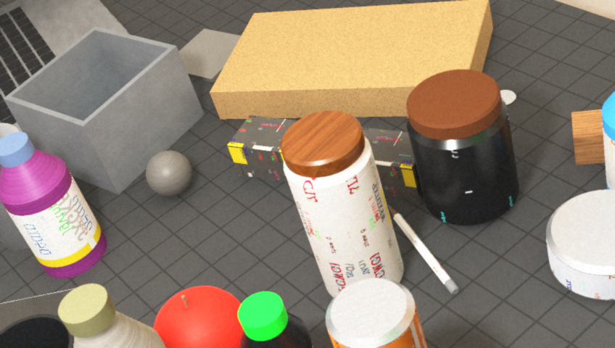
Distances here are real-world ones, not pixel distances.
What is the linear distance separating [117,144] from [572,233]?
432mm

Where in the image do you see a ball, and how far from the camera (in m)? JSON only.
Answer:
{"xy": [169, 173], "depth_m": 0.865}

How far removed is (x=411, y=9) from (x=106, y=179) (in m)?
0.35

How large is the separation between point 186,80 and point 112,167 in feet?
0.39

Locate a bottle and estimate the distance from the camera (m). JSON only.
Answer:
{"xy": [48, 209], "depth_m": 0.798}

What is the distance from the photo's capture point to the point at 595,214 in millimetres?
697

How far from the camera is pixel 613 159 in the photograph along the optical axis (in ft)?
2.33

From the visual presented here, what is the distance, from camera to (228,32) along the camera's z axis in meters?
1.09

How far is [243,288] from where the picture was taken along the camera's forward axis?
782 millimetres

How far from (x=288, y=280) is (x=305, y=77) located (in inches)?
9.05

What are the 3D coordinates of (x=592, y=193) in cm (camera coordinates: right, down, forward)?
(21.2, 1.4, 71.3)

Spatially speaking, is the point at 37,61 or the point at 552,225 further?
the point at 37,61

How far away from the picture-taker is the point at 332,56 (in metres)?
0.94

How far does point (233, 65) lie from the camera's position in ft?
3.18

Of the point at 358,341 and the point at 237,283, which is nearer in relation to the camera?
the point at 358,341

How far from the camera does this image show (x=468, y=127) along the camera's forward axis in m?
0.70

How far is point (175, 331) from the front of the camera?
2.222 feet

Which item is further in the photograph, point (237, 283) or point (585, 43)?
point (585, 43)

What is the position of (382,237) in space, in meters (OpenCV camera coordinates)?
(0.055, 0.046, 0.699)
